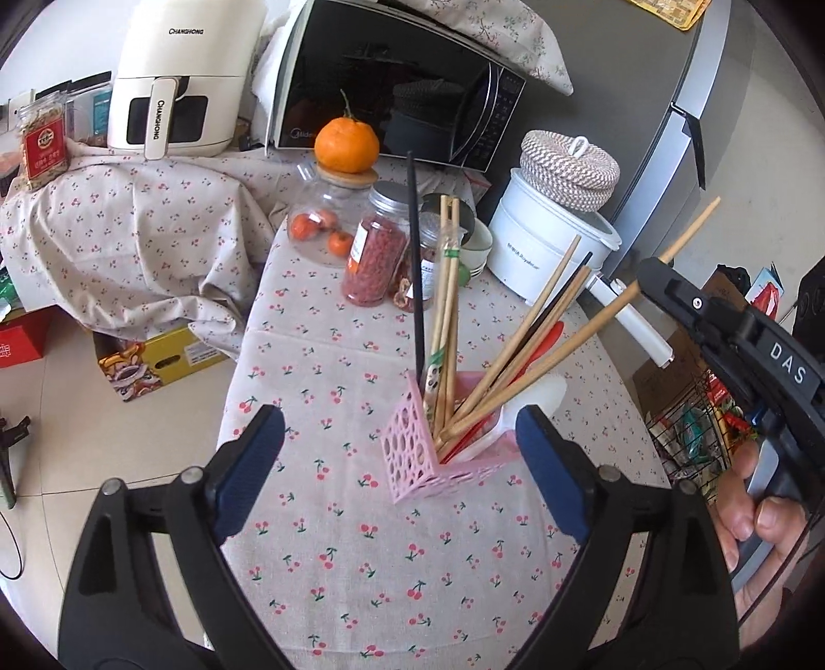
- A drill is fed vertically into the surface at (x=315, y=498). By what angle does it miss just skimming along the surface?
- 90 deg
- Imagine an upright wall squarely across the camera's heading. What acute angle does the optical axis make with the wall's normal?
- 43 deg
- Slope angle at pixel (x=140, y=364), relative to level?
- 89 deg
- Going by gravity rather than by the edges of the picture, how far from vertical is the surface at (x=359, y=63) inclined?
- 2 deg
